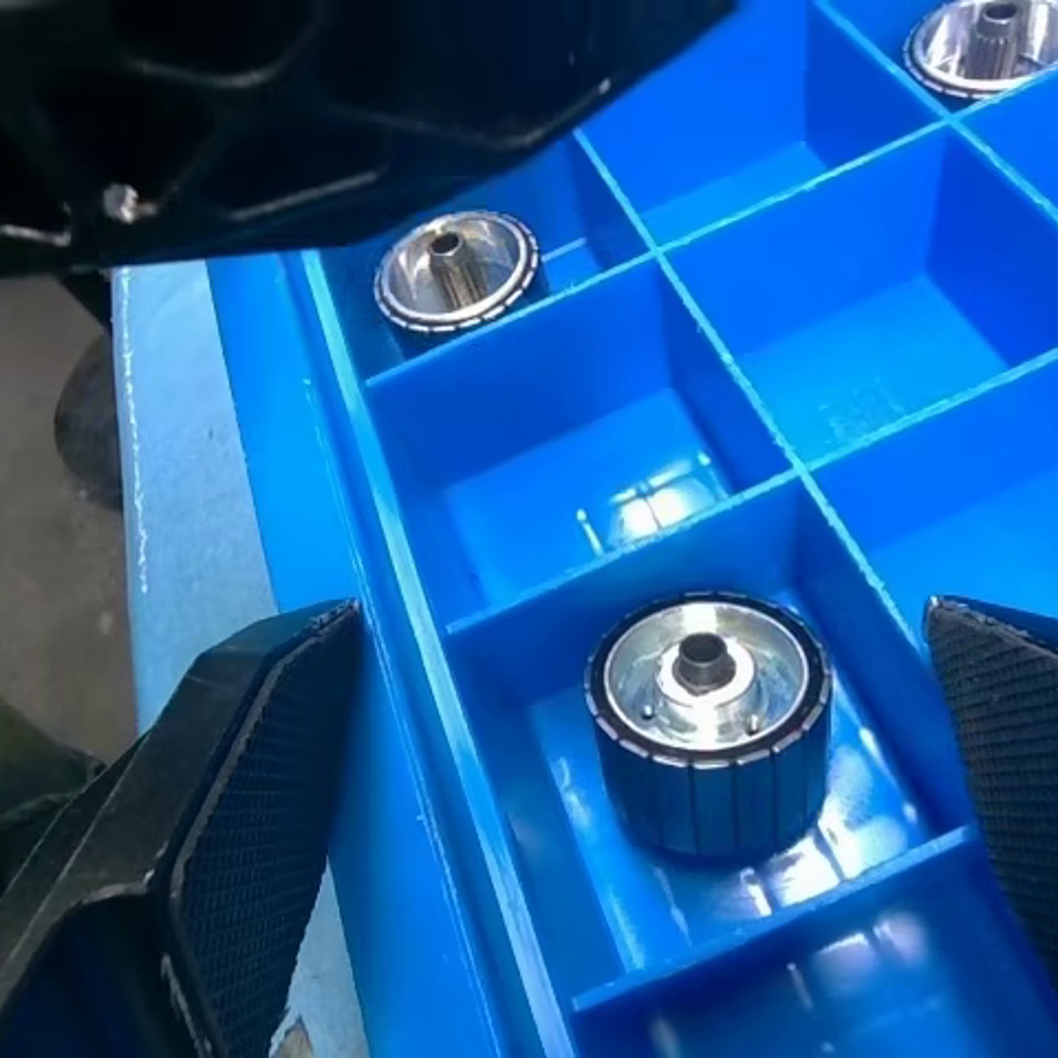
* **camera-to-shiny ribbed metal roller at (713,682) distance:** 4.3 in
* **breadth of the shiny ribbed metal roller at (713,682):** 1.1 in
